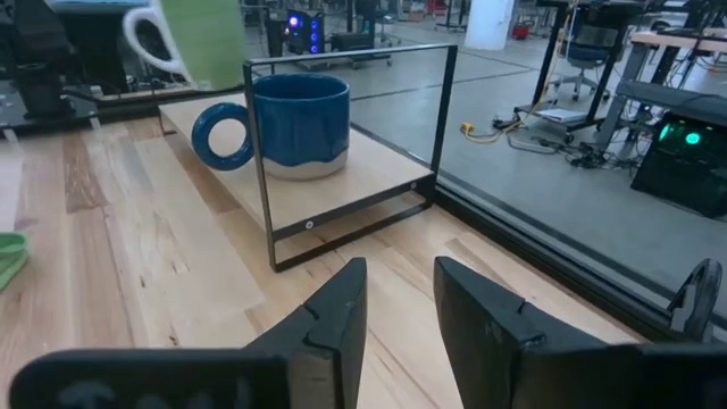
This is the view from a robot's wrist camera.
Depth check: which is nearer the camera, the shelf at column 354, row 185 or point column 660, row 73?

The shelf at column 354, row 185, it seems.

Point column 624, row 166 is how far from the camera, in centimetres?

The camera is 260.1 centimetres from point column 624, row 166.

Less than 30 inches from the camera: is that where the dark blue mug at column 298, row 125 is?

yep

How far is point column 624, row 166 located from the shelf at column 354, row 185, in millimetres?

Somewhere around 2904 millimetres.

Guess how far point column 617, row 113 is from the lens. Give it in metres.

It's roughly 2.550 metres from the lens.

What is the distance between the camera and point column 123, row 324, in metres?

Estimated at 0.278 metres.

